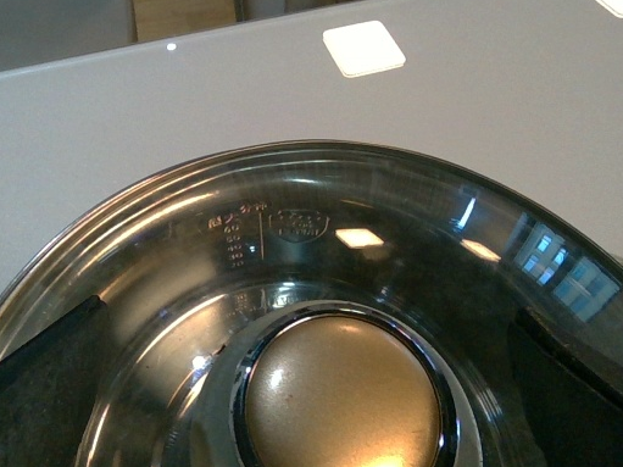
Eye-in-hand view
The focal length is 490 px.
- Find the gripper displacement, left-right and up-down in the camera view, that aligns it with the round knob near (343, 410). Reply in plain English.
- Needs 1 centimeter to the right and 1 centimeter down to point at the round knob near (343, 410).
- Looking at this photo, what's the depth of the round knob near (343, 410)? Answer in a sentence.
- It's roughly 9 centimeters from the lens.
